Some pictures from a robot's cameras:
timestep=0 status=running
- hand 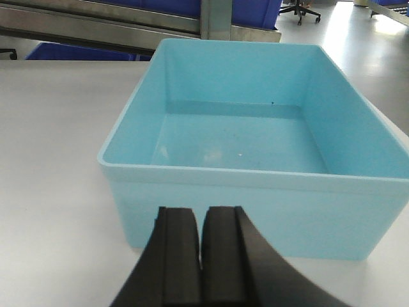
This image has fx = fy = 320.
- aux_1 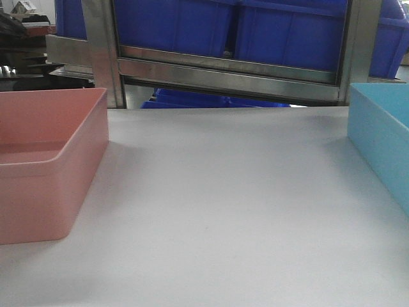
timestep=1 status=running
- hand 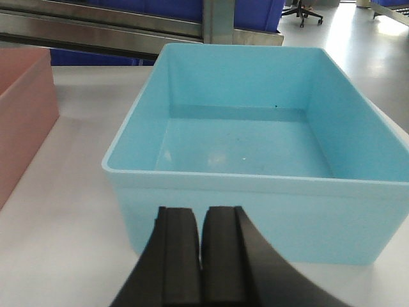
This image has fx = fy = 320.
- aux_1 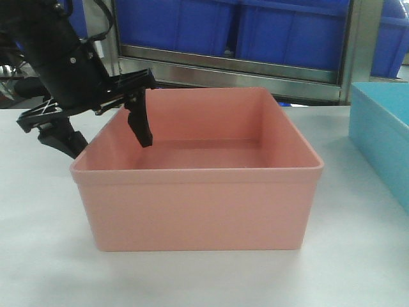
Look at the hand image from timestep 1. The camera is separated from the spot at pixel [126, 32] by 687 millimetres.
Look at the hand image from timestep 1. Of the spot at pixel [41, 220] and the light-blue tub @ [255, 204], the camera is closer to the light-blue tub @ [255, 204].
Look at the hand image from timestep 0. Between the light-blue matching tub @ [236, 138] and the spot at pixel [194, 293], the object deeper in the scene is the light-blue matching tub @ [236, 138].
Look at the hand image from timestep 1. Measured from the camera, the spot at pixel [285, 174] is 398 millimetres away.
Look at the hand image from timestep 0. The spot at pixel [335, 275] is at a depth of 284 millimetres.
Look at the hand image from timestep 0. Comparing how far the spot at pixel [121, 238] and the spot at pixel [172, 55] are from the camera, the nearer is the spot at pixel [121, 238].
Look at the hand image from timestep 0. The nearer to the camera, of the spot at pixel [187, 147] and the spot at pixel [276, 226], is the spot at pixel [276, 226].
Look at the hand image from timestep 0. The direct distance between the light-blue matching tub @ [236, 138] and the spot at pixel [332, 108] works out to 134 millimetres.
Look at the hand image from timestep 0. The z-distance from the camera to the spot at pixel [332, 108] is 402 millimetres.
